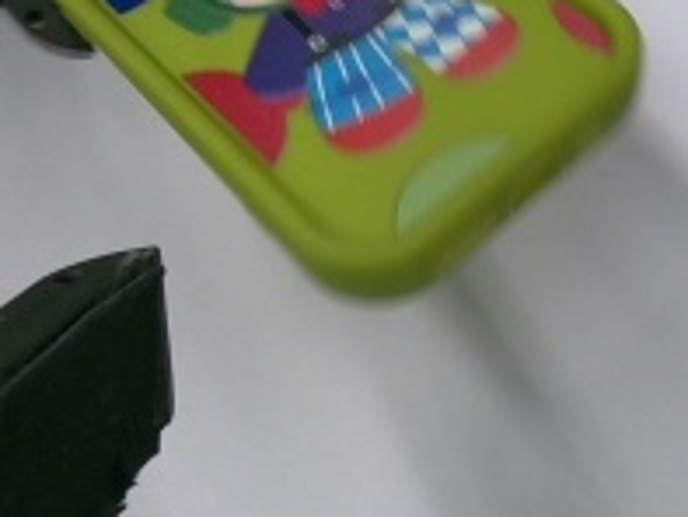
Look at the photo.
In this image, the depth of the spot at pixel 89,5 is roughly 0.154 meters.
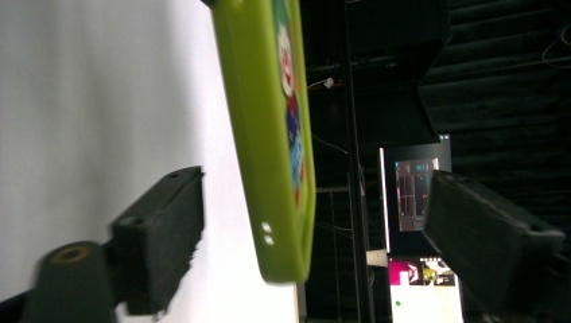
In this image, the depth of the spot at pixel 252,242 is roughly 0.294 meters.
